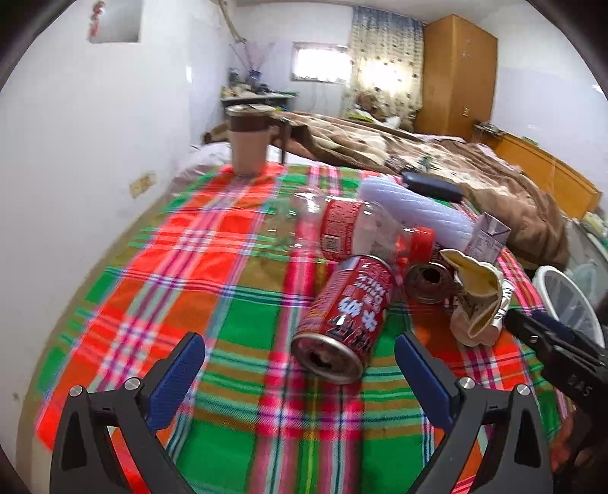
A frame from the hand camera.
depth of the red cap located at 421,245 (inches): 6.4
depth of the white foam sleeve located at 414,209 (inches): 7.2
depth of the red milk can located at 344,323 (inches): 5.0
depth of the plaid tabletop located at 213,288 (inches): 7.9
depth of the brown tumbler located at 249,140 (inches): 14.5
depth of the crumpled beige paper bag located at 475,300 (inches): 5.6
